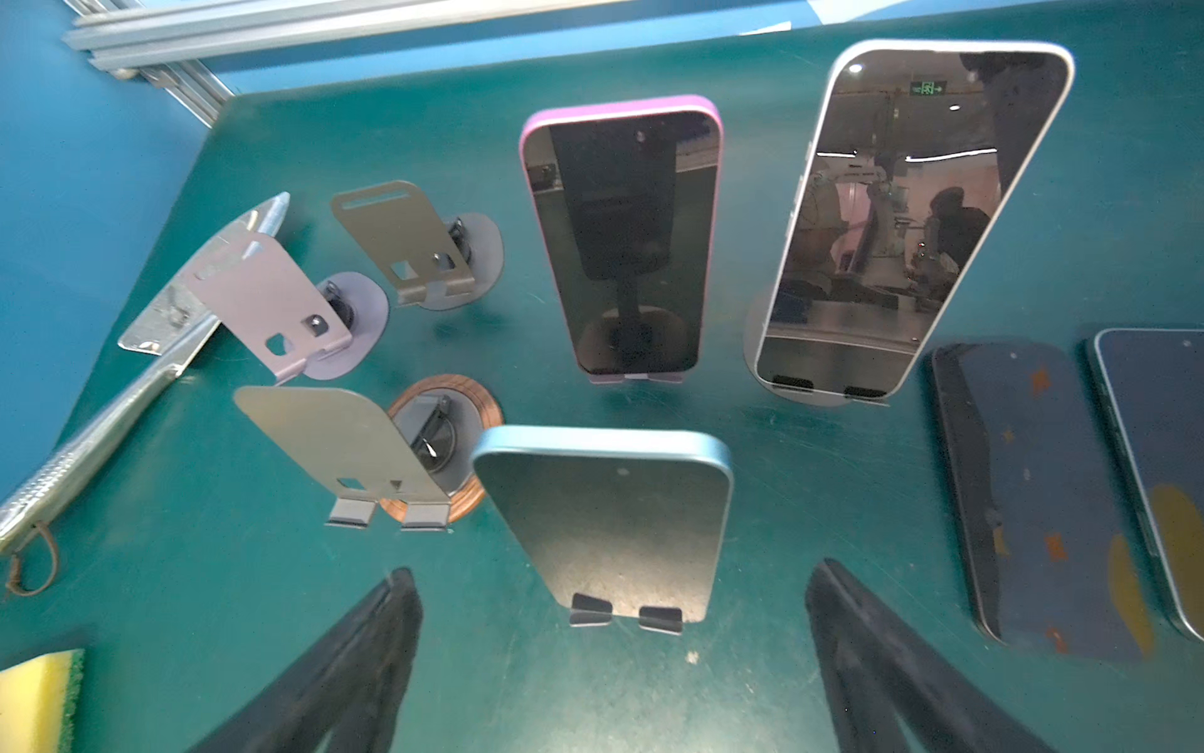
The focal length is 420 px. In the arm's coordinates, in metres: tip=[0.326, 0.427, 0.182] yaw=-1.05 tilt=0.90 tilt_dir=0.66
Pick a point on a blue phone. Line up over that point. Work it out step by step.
Blue phone: pixel (606, 522)
Where the gripper would land: (633, 570)
Offset right in the picture ≈ -0.005 m
Offset up in the picture ≈ 0.014 m
Picture right, in the arm's axes = (cos(yaw), sin(yaw)) = (cos(-1.05), sin(-1.05)) = (0.498, -0.867)
Picture up, in the arm's axes = (-sin(yaw), cos(yaw)) = (0.867, 0.498)
Move = offset right × picture right + offset up × picture up = -0.005 × (0.498, -0.867) + 0.014 × (0.867, 0.498) = (0.010, 0.011) m
Target = tip + move = (0.326, 0.427) + (0.010, 0.011) = (0.336, 0.438) m
Length of the move = √(0.010² + 0.011²) = 0.015 m
Already lined up (within 0.02 m)? 0.015 < 0.02, so yes
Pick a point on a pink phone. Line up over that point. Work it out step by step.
Pink phone: pixel (622, 240)
Where the gripper would land: (633, 570)
Offset right in the picture ≈ 0.003 m
Offset up in the picture ≈ 0.117 m
Picture right, in the arm's axes = (cos(yaw), sin(yaw)) = (cos(-1.05), sin(-1.05)) = (0.498, -0.867)
Picture up, in the arm's axes = (-sin(yaw), cos(yaw)) = (0.867, 0.498)
Move = offset right × picture right + offset up × picture up = 0.003 × (0.498, -0.867) + 0.117 × (0.867, 0.498) = (0.103, 0.056) m
Target = tip + move = (0.326, 0.427) + (0.103, 0.056) = (0.429, 0.483) m
Length of the move = √(0.103² + 0.056²) = 0.117 m
Already lined up (within 0.02 m)? 0.117 ≥ 0.02, so no
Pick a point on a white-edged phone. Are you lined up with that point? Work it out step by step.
White-edged phone: pixel (913, 214)
Where the gripper would land: (633, 570)
Offset right in the picture ≈ 0.116 m
Offset up in the picture ≈ 0.117 m
Picture right, in the arm's axes = (cos(yaw), sin(yaw)) = (cos(-1.05), sin(-1.05)) = (0.498, -0.867)
Picture up, in the arm's axes = (-sin(yaw), cos(yaw)) = (0.867, 0.498)
Move = offset right × picture right + offset up × picture up = 0.116 × (0.498, -0.867) + 0.117 × (0.867, 0.498) = (0.159, -0.042) m
Target = tip + move = (0.326, 0.427) + (0.159, -0.042) = (0.485, 0.385) m
Length of the move = √(0.159² + (-0.042)²) = 0.164 m
Lined up (within 0.02 m)? 0.164 ≥ 0.02, so no
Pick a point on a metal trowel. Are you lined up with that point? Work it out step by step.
Metal trowel: pixel (164, 327)
Where the gripper would land: (633, 570)
Offset right in the picture ≈ -0.373 m
Offset up in the picture ≈ 0.156 m
Picture right, in the arm's axes = (cos(yaw), sin(yaw)) = (cos(-1.05), sin(-1.05)) = (0.498, -0.867)
Picture up, in the arm's axes = (-sin(yaw), cos(yaw)) = (0.867, 0.498)
Move = offset right × picture right + offset up × picture up = -0.373 × (0.498, -0.867) + 0.156 × (0.867, 0.498) = (-0.051, 0.401) m
Target = tip + move = (0.326, 0.427) + (-0.051, 0.401) = (0.275, 0.828) m
Length of the move = √((-0.051)² + 0.401²) = 0.404 m
Lined up (within 0.02 m)? 0.404 ≥ 0.02, so no
